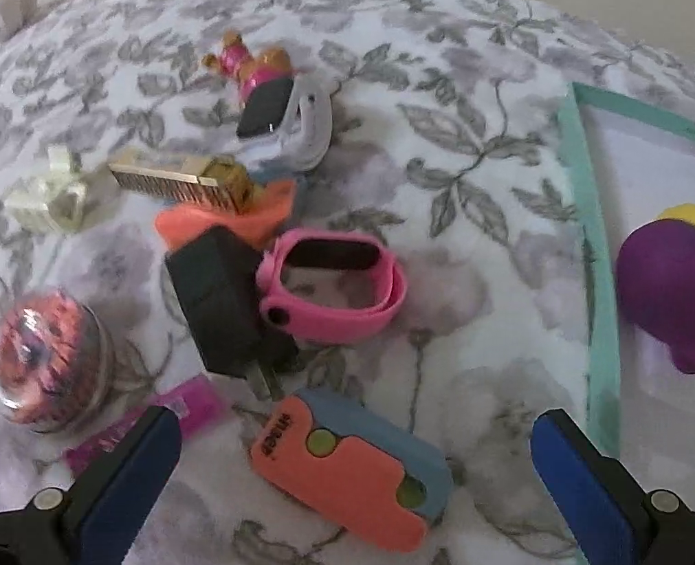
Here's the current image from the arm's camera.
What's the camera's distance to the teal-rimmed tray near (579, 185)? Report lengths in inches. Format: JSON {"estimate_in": 7.8}
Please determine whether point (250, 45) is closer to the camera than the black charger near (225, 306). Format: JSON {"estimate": false}
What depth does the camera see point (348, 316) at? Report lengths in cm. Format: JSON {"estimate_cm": 14.8}
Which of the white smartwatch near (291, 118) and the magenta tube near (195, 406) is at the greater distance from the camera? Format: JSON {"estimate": "white smartwatch"}
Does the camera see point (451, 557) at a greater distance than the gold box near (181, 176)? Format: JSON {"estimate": false}
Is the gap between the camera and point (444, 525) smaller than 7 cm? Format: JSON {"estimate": false}
